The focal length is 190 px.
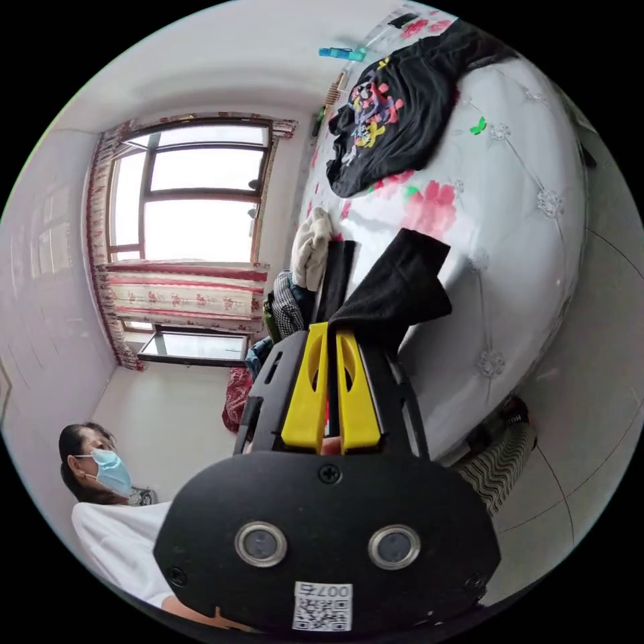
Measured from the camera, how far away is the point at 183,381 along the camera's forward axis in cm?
225.0

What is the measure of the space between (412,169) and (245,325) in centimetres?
242.5

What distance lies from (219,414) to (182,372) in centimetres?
90.5

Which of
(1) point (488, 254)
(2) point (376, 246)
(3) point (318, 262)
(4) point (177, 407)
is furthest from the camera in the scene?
(4) point (177, 407)

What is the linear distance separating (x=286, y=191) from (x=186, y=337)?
237.8 centimetres

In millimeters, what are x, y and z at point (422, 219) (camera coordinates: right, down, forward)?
(172, -193, 276)

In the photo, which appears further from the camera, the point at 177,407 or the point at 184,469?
the point at 177,407

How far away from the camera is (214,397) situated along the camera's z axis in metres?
2.26

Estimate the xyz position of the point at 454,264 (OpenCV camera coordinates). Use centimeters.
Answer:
(18.1, -9.0, 21.9)

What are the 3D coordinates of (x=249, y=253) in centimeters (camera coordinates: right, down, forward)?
(-94.0, -93.3, 214.3)

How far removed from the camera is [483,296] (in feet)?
0.58

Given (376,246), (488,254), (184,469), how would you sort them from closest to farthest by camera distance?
(488,254), (376,246), (184,469)

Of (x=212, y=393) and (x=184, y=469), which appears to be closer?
(x=184, y=469)

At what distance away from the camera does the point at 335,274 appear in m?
0.64

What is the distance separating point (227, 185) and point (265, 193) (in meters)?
0.61

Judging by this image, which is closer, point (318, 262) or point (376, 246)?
point (376, 246)

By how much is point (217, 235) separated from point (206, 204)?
41.7 cm

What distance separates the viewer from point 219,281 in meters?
1.94

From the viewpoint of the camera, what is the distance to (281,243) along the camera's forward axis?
193.1 cm

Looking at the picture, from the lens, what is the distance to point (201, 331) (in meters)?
2.38

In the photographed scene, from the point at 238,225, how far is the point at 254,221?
242 mm

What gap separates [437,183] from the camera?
228 mm

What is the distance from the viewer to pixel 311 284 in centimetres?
87.7
